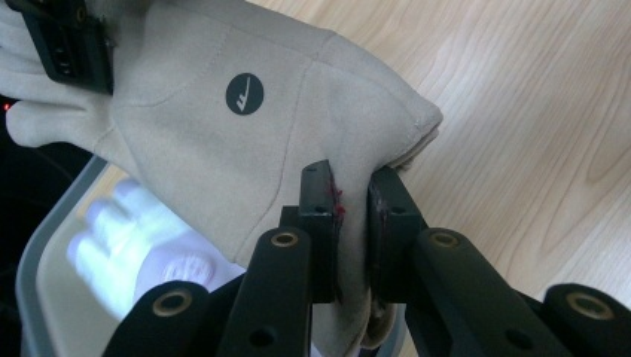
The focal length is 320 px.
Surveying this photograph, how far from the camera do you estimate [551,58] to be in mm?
218

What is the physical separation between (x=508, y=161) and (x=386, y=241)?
0.172 metres

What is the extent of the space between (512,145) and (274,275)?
0.679 ft

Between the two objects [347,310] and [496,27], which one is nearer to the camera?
[347,310]

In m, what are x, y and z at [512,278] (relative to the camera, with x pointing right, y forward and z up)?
(0.114, 0.185, -0.058)

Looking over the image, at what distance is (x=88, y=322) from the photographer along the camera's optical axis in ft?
0.838

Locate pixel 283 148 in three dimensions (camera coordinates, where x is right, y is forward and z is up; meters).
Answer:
(-0.013, 0.129, 0.012)

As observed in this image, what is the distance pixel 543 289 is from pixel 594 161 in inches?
3.19

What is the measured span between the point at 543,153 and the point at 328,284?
0.189 metres

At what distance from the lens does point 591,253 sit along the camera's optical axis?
17.4 cm

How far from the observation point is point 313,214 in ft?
0.251

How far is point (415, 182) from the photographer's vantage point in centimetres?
23.1

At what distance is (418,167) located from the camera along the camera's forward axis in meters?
0.233

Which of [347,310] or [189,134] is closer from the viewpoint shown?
[347,310]

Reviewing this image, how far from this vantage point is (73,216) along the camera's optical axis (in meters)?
0.272

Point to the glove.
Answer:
(246,127)

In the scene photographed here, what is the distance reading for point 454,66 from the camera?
24.9cm

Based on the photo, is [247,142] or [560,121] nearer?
[247,142]
